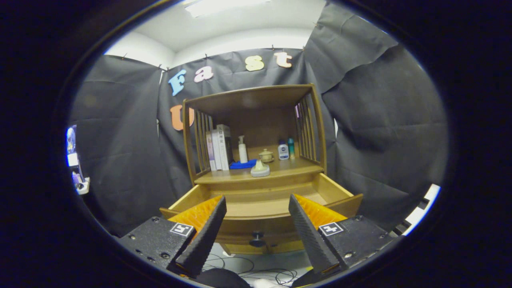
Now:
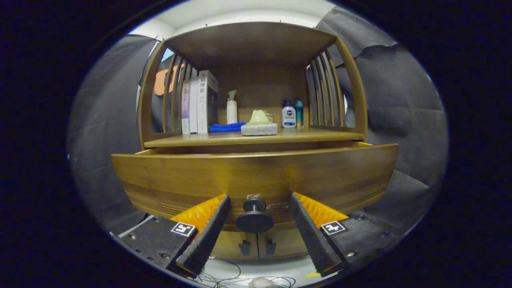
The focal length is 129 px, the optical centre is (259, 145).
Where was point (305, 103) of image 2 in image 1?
[295, 138]
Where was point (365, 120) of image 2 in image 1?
[326, 156]
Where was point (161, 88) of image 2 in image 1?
[179, 123]
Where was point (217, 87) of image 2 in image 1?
[229, 132]
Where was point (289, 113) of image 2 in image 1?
[283, 149]
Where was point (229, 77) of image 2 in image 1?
[237, 123]
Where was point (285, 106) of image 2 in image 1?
[280, 144]
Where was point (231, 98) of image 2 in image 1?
[241, 142]
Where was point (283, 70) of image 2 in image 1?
[277, 113]
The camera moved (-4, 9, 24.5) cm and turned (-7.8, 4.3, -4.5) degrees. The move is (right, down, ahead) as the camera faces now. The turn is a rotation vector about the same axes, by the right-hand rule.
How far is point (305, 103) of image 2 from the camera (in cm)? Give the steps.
Match in image 1: (295, 138)
Lens distortion: too large to triangulate
Depth by eye ≈ 55.9 cm
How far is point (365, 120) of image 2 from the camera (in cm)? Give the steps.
Match in image 1: (326, 156)
Lens distortion: too large to triangulate
Depth by eye ≈ 22.2 cm
